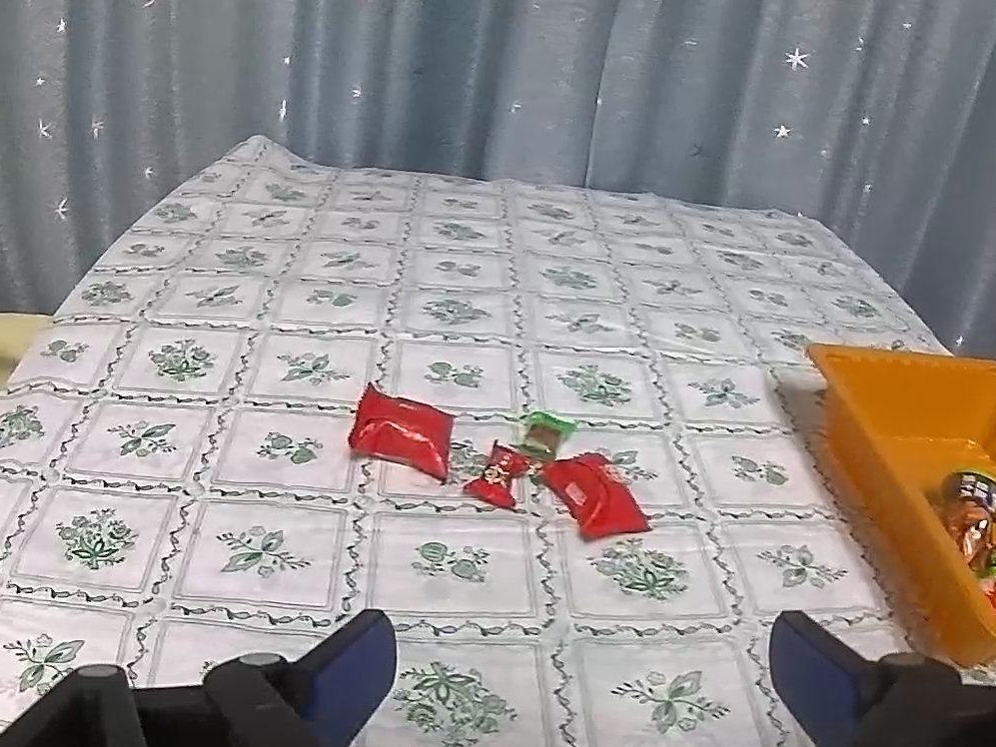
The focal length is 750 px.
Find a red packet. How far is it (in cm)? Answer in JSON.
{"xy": [395, 428], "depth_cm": 42.6}
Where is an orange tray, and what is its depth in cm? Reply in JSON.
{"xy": [905, 419], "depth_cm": 54.8}
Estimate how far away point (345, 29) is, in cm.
77.5
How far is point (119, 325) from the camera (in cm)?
49.5
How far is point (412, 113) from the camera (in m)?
0.882
